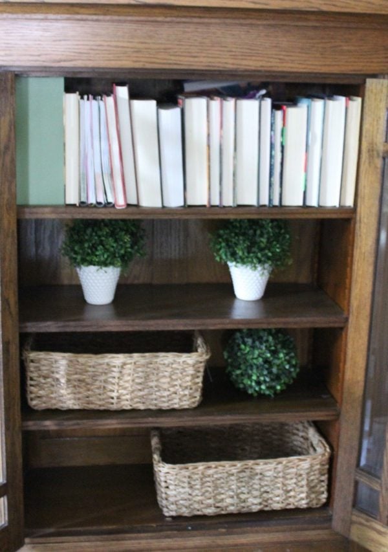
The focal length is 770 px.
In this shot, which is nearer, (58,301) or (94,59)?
(94,59)

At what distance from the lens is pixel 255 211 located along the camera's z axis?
5.83 feet

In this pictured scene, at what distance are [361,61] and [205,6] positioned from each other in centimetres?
37

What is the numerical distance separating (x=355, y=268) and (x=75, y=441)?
3.13 ft

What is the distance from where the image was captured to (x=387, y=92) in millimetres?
1711

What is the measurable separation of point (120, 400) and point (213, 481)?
310mm

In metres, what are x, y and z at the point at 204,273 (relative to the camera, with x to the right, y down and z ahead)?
(0.03, -0.01, 2.15)

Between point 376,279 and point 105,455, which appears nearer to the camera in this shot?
point 376,279

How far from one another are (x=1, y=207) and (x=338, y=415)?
3.12 ft

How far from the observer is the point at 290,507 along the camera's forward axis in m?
1.99

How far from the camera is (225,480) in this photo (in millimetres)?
1932

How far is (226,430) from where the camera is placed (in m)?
2.17

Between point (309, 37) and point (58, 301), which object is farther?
point (58, 301)

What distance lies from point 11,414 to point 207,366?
0.62 m

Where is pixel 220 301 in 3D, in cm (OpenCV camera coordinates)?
(7, 6, 199)

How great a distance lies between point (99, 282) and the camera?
6.24 ft

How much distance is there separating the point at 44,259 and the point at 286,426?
2.67 ft

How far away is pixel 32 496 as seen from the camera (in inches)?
80.8

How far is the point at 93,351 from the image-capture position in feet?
6.91

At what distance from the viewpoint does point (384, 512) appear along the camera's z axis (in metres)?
1.84

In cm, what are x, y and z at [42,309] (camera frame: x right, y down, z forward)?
(-37, 8, 189)
